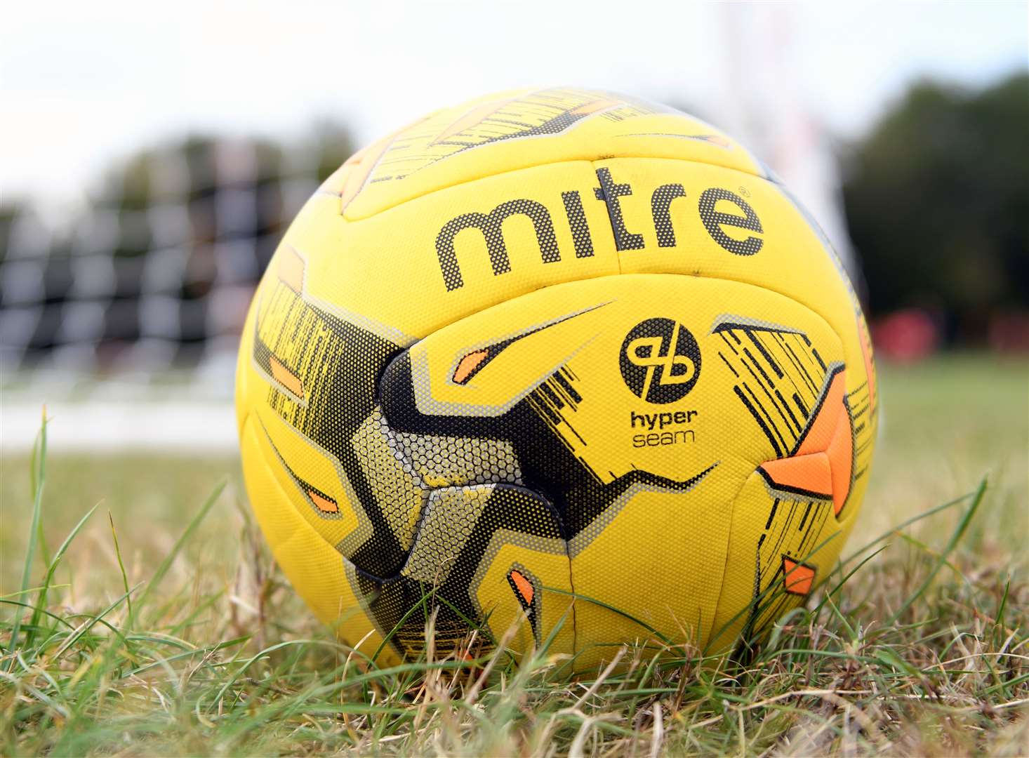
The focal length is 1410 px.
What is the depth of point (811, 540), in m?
0.49
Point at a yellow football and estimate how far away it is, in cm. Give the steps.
Pixel: (556, 387)
Opposite edges: (236, 387), (874, 382)
Apparent size = sqrt((874 - 236)^2 + (387 - 382)^2) = 638 px
Actual size ≈ 21.1 cm
Depth = focal length * actual size / apparent size = 1410 * 21.1 / 638 = 46.6 cm
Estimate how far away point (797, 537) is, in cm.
48.1
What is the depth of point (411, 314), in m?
0.46
